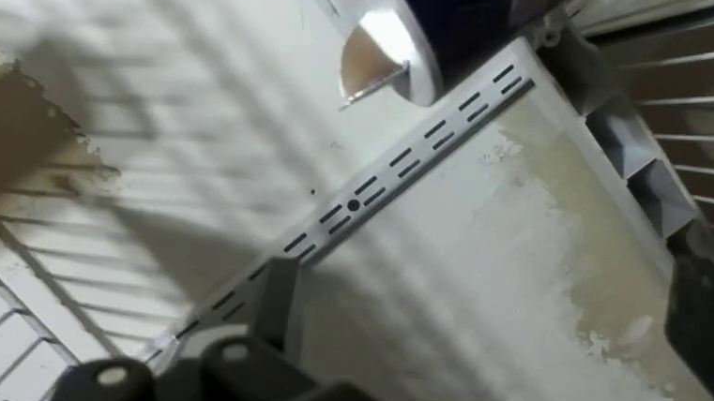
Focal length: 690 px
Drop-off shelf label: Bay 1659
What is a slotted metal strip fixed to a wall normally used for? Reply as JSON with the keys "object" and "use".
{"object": "slotted metal strip", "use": "holding shelf brackets at adjustable heights"}
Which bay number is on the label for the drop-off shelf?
The label says Bay 1659.
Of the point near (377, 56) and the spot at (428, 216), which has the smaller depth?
The point near (377, 56) sits closer.
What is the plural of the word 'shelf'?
The plural of 'shelf' is 'shelves'.
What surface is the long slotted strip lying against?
A pale surface with worn, stained patches
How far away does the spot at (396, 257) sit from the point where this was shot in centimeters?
Close to 50.8 centimetres.
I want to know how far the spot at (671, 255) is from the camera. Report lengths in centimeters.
Maybe 44.1 centimetres.
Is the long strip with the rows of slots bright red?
No, it's whitish-grey.
